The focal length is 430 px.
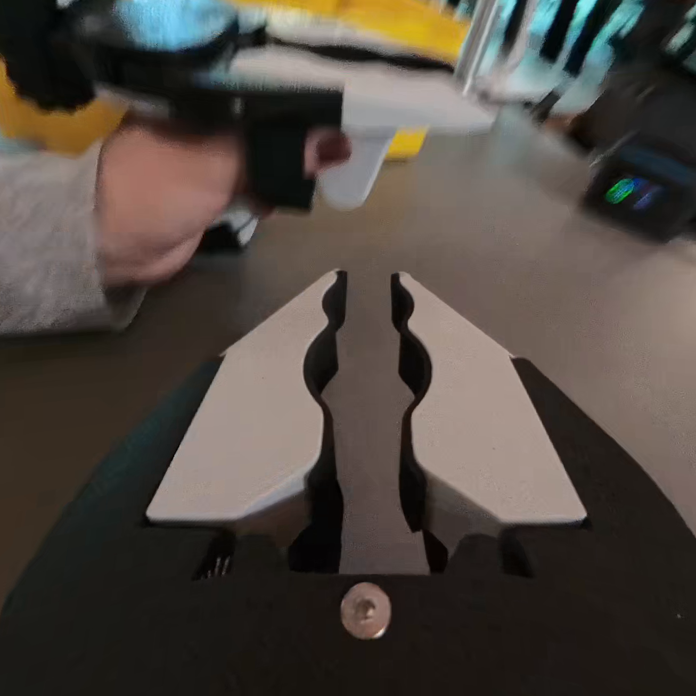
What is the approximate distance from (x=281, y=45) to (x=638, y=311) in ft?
0.85

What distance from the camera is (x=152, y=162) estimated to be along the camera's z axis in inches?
6.63

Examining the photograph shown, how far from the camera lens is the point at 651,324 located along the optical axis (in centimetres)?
26.0

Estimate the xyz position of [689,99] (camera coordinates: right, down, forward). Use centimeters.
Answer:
(26.5, -19.4, 29.8)

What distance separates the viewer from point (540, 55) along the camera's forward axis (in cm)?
183.4

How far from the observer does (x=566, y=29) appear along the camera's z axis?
1.70 m

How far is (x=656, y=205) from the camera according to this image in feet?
1.00

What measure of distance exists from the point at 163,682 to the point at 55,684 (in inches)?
0.44

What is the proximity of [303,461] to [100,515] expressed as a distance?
3.1 cm

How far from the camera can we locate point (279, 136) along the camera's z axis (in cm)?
15.3

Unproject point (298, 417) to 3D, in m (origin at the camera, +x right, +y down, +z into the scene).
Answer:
(-0.009, 0.012, 0.083)

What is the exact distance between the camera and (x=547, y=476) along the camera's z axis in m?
0.07

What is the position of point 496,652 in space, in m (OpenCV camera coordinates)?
(0.017, 0.032, 0.049)

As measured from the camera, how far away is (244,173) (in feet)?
0.56

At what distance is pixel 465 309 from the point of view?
0.25 meters
